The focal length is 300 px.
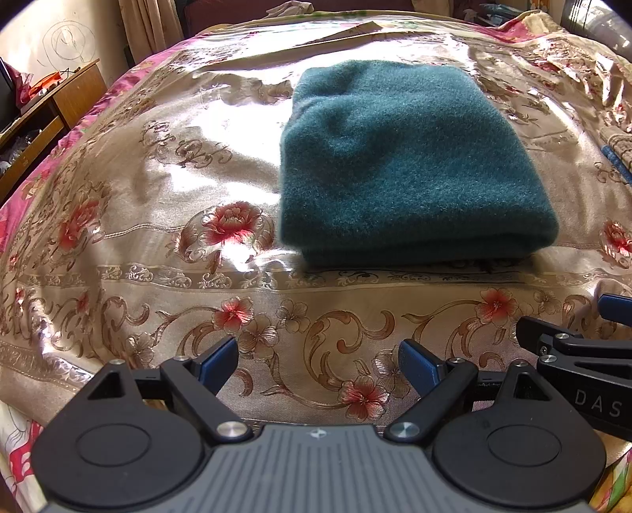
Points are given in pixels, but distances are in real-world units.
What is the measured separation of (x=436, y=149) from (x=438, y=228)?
6.9 cm

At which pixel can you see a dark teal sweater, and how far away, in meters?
(407, 166), 0.197 meters

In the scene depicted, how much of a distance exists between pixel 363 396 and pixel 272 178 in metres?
0.217

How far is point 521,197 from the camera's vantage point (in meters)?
0.168

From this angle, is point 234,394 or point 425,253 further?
point 425,253

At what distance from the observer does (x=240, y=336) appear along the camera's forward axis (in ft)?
0.633

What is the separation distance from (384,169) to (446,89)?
12.6 centimetres

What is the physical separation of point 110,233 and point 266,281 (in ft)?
0.654

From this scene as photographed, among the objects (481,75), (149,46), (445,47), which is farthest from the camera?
(149,46)

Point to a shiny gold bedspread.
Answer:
[157,189]

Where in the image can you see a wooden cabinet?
(51, 115)

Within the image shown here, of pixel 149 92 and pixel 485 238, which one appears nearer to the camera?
pixel 485 238

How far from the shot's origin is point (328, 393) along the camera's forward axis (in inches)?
6.74

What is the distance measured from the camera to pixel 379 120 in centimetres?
21.3

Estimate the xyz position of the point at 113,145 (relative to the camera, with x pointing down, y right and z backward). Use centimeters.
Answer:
(-21.0, -33.4, -36.2)

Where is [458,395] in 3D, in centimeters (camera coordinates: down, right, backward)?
(3.4, 3.9, -7.1)

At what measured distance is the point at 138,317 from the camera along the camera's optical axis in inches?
7.74

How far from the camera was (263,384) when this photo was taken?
0.178 metres

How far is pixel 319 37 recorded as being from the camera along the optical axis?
1.977 feet

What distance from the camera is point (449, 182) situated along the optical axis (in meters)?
0.185
